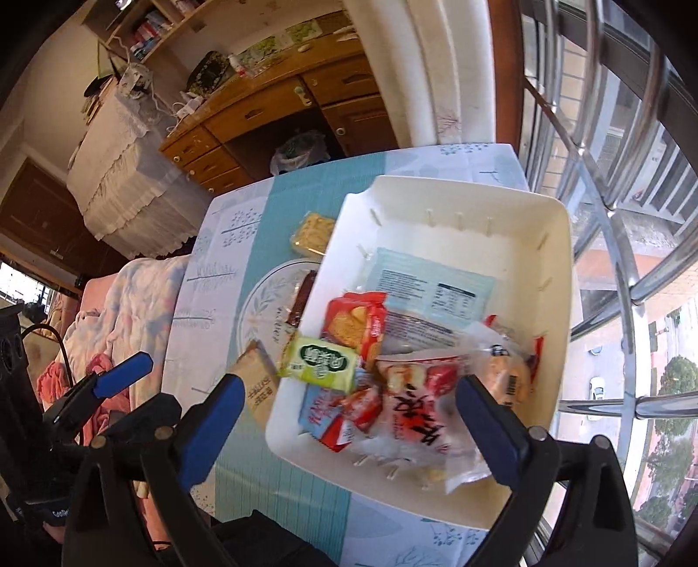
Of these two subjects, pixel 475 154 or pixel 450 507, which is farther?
pixel 475 154

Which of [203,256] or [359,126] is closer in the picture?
[203,256]

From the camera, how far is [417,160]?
1.268ft

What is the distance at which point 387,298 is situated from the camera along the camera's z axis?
11.66 inches

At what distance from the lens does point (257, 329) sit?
0.390m

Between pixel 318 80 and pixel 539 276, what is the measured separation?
0.869 metres

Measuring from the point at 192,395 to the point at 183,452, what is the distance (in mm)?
432

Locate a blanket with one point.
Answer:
[114,314]

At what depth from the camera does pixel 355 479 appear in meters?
0.212

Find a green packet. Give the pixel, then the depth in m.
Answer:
(321, 360), 0.238 m

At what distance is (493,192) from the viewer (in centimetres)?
23.7

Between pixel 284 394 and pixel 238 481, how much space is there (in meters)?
0.227

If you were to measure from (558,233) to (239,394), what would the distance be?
315 mm

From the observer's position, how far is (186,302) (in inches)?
19.04

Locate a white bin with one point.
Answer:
(458, 188)

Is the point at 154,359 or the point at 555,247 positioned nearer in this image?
the point at 555,247

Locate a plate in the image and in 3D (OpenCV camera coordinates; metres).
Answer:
(266, 301), at (-0.129, 0.001, 0.400)

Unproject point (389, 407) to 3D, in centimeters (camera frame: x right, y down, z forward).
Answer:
(3.3, 8.9, 20.9)

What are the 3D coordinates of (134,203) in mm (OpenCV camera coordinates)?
(-1330, -601, 1165)

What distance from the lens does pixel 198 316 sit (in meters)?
0.453

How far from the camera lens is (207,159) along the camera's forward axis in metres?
1.037
